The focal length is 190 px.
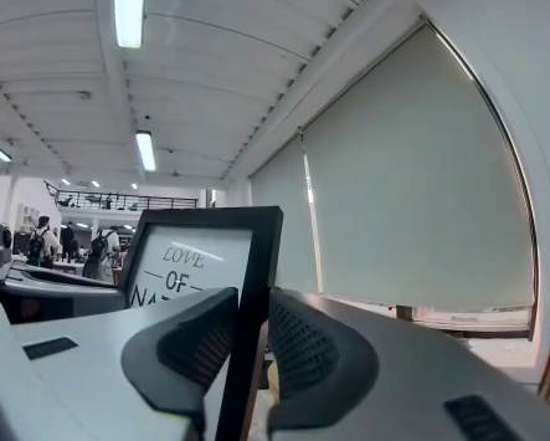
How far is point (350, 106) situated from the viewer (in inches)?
74.69

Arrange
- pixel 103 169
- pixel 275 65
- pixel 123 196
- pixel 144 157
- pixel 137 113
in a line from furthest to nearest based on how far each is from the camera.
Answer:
pixel 123 196, pixel 103 169, pixel 144 157, pixel 137 113, pixel 275 65

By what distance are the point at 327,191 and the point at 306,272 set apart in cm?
115.3

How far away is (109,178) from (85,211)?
1.854 m

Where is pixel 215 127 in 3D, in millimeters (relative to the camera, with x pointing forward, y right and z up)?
(3001, -1056, 1670)

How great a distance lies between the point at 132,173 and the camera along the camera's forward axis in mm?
3977

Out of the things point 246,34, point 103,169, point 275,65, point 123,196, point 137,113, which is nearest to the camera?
point 246,34

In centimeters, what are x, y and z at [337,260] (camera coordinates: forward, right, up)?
(218.4, 72.3, -46.8)

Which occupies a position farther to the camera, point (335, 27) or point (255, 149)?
point (255, 149)

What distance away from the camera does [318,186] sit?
245.8 cm

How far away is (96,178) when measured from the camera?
3.649 m

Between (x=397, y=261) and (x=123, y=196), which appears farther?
(x=123, y=196)

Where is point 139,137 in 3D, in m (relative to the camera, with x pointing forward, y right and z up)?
(2.291, -2.100, 1.259)

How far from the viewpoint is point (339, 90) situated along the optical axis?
6.409ft

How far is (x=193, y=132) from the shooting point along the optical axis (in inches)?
119.55

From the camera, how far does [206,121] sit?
2.797 metres

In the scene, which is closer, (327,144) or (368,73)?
(368,73)

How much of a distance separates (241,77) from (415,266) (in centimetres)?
285.3

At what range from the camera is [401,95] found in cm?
137.6

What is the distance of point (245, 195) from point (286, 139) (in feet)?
6.104

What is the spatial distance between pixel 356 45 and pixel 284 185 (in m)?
2.239

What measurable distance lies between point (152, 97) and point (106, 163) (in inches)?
109.42

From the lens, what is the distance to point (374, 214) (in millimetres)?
1773
